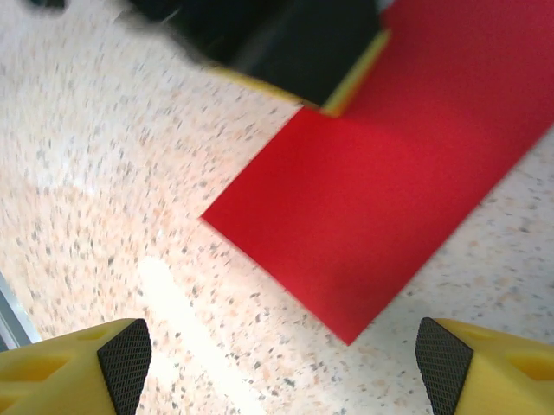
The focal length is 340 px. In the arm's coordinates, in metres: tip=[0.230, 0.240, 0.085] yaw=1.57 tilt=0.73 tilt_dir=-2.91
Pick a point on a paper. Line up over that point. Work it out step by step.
Paper: pixel (389, 190)
Going straight down, the gripper lands at: (314, 318)
Error right in the image ≈ 0.040 m
Error up in the image ≈ 0.062 m
Image right, in the arm's axes = (cos(yaw), sin(yaw)) = (cos(1.57), sin(1.57)) = (0.001, 1.000)
Image up, in the arm's axes = (-sin(yaw), cos(yaw)) = (-1.000, 0.001)
Move = error right × image right + error up × image up = 0.040 × (0.001, 1.000) + 0.062 × (-1.000, 0.001) = (-0.062, 0.040) m
New position = tip + move = (0.230, 0.240) + (-0.062, 0.040) = (0.168, 0.280) m
Length of the move = √((-0.062)² + 0.040²) = 0.074 m
Lined up before moving (within 0.02 m)? 0.074 ≥ 0.02, so no
